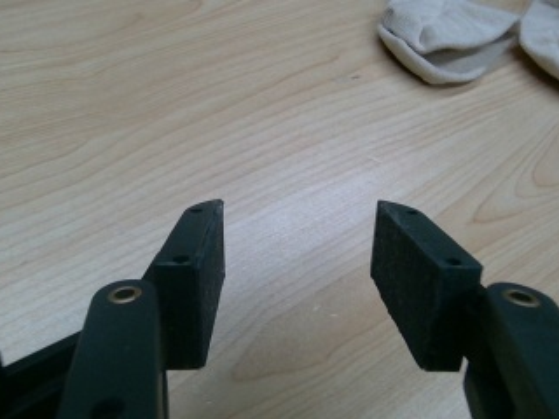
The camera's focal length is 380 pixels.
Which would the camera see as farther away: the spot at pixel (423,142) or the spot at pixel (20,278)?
The spot at pixel (423,142) sits farther back.
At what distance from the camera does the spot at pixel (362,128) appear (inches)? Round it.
I'd say 8 inches.
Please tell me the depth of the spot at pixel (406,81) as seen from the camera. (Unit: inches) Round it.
Roughly 9 inches.
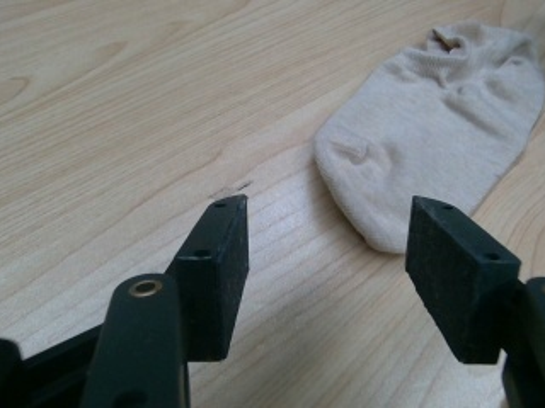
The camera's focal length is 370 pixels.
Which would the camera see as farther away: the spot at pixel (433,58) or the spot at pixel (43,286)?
The spot at pixel (433,58) sits farther back.
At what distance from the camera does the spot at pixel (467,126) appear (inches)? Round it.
I'd say 7 inches.
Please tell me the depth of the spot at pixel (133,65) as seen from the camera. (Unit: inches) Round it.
Roughly 8 inches.
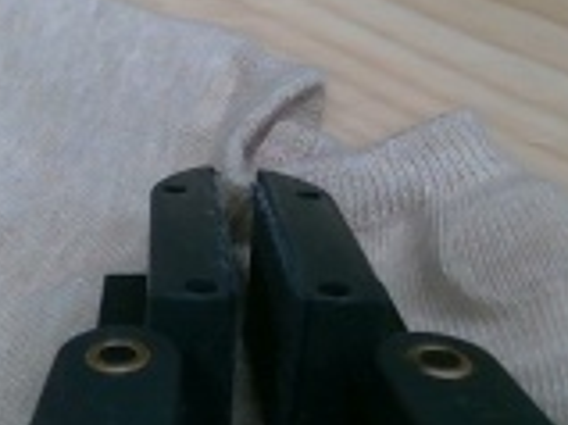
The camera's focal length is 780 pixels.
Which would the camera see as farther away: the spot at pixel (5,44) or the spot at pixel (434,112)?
The spot at pixel (434,112) sits farther back.
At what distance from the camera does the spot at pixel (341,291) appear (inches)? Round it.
I'd say 3 inches.
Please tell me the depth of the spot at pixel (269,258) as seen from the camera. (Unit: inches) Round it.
Roughly 3 inches.
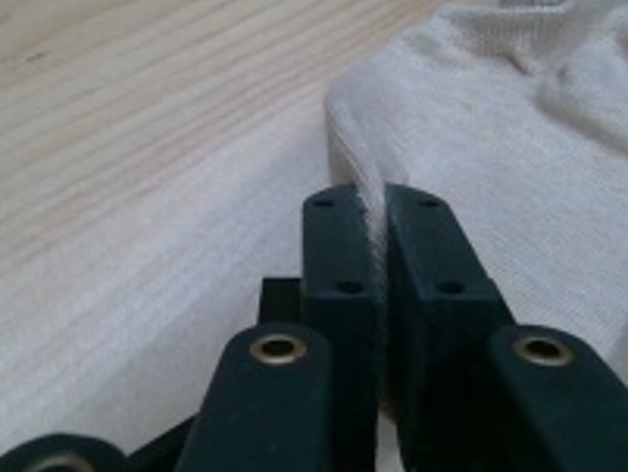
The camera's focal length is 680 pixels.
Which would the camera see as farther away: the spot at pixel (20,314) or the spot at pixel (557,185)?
The spot at pixel (20,314) sits farther back.
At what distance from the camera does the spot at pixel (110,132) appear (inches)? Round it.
I'd say 7 inches.
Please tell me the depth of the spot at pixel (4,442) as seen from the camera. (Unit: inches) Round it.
Roughly 6 inches.
